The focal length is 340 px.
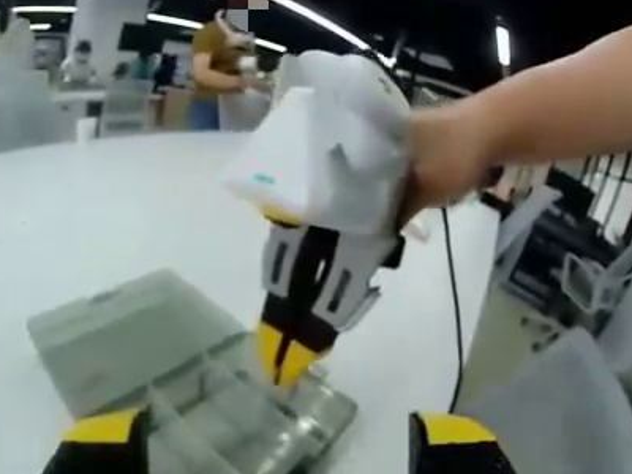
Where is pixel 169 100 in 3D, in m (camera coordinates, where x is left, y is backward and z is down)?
(1.581, -3.306, -1.586)

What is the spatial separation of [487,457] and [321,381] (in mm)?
184

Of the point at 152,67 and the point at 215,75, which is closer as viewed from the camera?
the point at 215,75

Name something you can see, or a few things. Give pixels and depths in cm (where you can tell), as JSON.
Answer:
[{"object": "guide fixture", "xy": [226, 435], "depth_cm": 22.0}, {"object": "cable", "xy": [457, 310]}]

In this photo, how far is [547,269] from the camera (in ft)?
8.48

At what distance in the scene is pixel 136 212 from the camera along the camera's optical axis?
0.52 metres

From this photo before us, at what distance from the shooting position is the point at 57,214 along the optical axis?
0.44m

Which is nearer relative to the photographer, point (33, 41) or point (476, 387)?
point (476, 387)

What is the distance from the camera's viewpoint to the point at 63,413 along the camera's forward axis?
0.587 ft

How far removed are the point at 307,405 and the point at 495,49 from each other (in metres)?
5.47

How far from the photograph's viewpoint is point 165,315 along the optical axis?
290mm

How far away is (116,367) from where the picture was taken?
214 millimetres

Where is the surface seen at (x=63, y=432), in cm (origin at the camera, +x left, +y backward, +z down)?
(18.5, -16.4, 14.3)

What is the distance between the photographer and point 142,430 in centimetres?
8.6

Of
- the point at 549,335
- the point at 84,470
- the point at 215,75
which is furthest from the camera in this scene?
the point at 549,335

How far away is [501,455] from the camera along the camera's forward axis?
2.81 inches

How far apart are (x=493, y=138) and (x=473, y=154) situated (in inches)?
0.87

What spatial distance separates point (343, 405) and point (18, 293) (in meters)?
0.36
